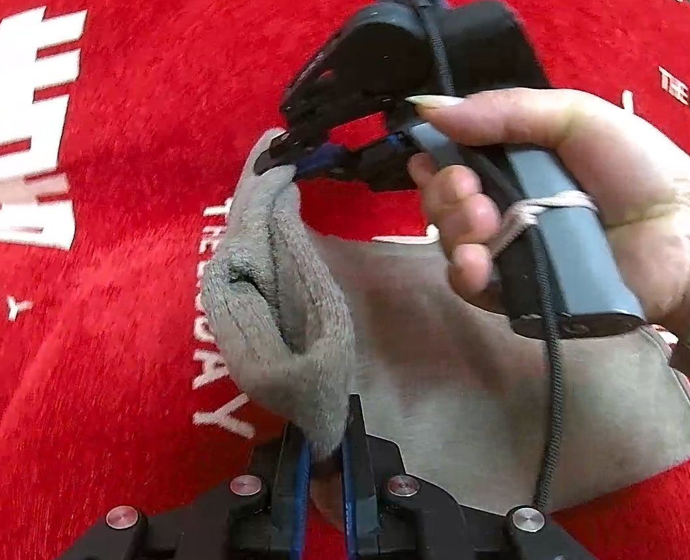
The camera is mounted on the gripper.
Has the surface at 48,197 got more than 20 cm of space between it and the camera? Yep.
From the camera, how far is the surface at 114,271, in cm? The surface at 114,271 sits about 33.7 cm away.
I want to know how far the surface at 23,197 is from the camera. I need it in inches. Roughly 14.0 in from the viewpoint.
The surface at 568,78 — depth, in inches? It's 15.9 in away.
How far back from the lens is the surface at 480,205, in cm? Depth: 12.5 cm.
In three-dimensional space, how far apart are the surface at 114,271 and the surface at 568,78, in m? About 0.562 m apart.
